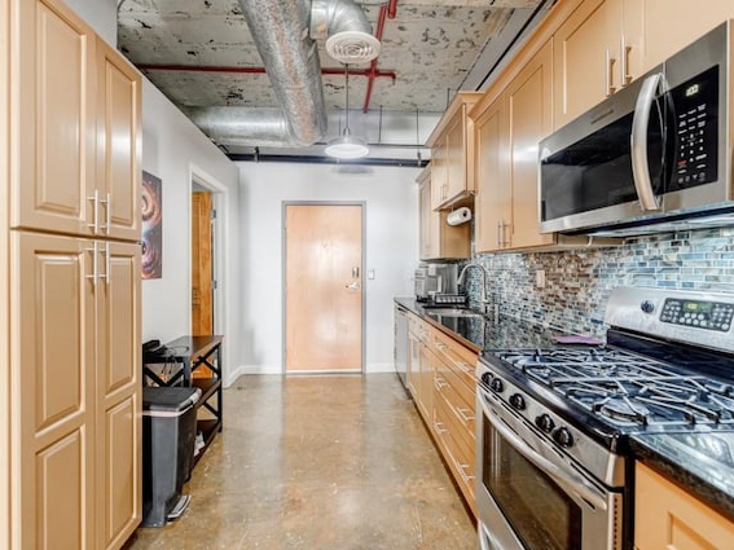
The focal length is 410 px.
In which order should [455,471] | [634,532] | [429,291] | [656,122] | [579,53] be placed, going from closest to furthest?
[634,532]
[656,122]
[579,53]
[455,471]
[429,291]

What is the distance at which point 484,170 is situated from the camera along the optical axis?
2.62 metres

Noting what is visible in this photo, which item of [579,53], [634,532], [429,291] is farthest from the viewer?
[429,291]

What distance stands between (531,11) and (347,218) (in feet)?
9.31

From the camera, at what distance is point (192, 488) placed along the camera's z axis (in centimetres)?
236

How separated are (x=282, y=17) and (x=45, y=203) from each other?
4.46 ft

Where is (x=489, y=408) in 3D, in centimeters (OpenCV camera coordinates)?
(48, 52, 159)

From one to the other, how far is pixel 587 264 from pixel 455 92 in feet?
8.08

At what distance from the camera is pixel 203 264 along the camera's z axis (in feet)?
14.0

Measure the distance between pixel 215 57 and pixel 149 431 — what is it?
8.98 ft

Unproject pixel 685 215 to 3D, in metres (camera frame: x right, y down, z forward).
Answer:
(0.96, -0.18, 1.25)

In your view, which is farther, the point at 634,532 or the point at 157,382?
the point at 157,382

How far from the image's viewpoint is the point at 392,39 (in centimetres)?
292

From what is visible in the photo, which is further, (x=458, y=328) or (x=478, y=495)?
(x=458, y=328)

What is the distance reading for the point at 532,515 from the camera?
1308 millimetres

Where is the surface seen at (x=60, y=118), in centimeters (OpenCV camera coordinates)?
(-102, -52, 134)

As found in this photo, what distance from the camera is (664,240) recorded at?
158 cm

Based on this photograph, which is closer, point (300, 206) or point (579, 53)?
point (579, 53)

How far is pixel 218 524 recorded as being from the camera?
2.04 m

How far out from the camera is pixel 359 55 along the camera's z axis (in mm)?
2257

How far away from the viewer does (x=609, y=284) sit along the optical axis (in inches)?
74.6

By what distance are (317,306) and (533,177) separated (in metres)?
3.33

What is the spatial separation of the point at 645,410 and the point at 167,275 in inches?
113
